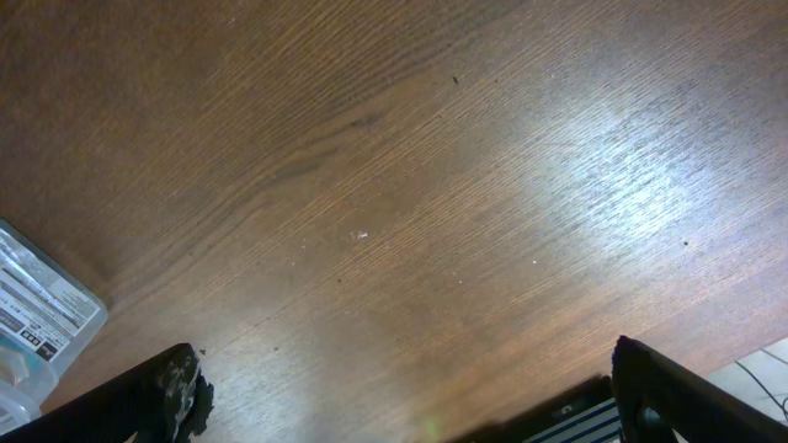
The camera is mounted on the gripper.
Estimate how far the container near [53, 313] sits to the left or right of the gripper tips. Answer in mm. -> left: 228
What's the distance from my viewpoint to the container (mm)? Number only. -> 266
